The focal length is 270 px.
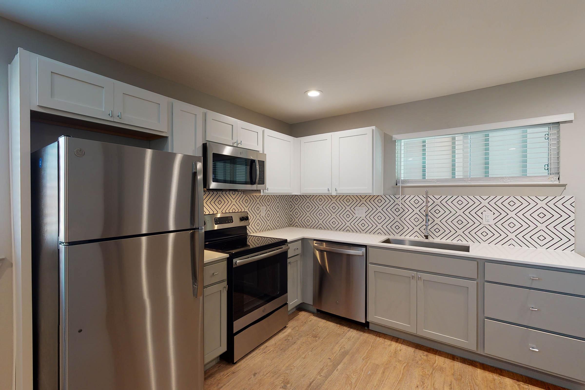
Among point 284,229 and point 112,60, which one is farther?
point 284,229

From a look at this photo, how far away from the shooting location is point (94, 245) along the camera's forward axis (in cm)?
137

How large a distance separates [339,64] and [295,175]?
1.63 m

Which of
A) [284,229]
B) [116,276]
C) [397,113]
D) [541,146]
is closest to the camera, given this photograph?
[116,276]

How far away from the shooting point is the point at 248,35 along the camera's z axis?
180 cm

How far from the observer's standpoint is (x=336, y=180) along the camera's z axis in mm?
3301

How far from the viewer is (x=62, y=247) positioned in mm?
1295

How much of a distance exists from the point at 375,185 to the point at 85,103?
2662 mm

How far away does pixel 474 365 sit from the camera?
227 cm

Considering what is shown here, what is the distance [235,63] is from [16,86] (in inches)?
53.5

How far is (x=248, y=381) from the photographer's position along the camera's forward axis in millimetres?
2047

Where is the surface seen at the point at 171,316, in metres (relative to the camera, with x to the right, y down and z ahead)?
(-0.75, 0.75, 1.67)

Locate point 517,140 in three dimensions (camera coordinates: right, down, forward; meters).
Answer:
(2.17, -0.53, 2.59)

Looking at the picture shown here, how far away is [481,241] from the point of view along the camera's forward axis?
8.91ft

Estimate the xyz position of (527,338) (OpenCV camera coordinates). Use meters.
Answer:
(1.79, 1.10, 2.05)

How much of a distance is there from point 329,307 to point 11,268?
2667 mm

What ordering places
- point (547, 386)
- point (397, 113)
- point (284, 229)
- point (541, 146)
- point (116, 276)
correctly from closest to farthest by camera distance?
1. point (116, 276)
2. point (547, 386)
3. point (541, 146)
4. point (397, 113)
5. point (284, 229)

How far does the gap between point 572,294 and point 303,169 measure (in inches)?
106

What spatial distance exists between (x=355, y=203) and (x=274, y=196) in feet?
3.67

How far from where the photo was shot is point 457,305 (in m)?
2.33

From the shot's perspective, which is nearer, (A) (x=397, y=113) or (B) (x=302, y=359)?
(B) (x=302, y=359)

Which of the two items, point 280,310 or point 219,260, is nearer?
point 219,260

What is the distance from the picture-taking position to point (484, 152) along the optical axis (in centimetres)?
274
